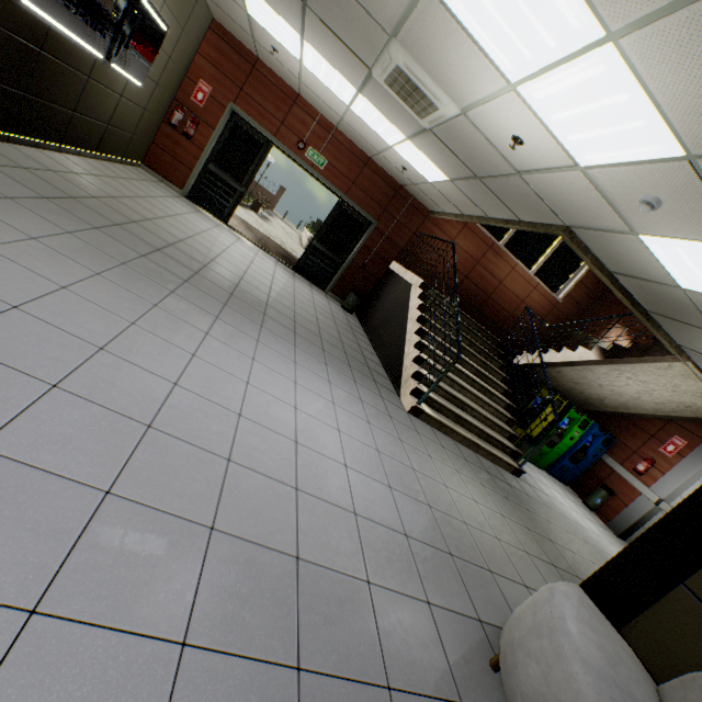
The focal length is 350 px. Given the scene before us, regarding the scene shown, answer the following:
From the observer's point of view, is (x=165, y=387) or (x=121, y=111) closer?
(x=165, y=387)

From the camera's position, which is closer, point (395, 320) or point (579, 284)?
point (395, 320)

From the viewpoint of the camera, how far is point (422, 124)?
181 inches

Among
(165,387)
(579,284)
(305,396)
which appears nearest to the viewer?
(165,387)

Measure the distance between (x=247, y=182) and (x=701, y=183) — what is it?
8.24 meters

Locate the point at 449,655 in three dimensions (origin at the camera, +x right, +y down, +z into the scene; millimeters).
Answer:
(566, 1756, 2025)

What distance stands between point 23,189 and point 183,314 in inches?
79.2

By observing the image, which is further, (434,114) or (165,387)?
(434,114)

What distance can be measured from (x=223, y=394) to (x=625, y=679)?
2867 mm

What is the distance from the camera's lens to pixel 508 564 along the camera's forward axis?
3383 millimetres

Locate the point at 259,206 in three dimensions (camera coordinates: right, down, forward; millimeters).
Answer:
(-5423, -8540, 20781)

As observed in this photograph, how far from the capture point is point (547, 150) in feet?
11.1

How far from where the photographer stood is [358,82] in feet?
16.4

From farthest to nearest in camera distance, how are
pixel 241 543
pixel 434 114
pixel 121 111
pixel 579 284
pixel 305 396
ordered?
pixel 579 284, pixel 121 111, pixel 434 114, pixel 305 396, pixel 241 543

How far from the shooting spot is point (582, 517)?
22.7 ft

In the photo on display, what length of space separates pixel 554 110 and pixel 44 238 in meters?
4.34

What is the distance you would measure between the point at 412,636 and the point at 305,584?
724 millimetres

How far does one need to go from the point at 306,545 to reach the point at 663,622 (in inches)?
85.3

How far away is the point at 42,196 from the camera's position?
3.56m

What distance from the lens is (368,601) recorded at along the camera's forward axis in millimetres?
1977

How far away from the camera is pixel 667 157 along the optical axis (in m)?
2.50

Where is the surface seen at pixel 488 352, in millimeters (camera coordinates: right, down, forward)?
(2941, 35, 7500)

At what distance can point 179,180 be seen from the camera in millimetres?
7969
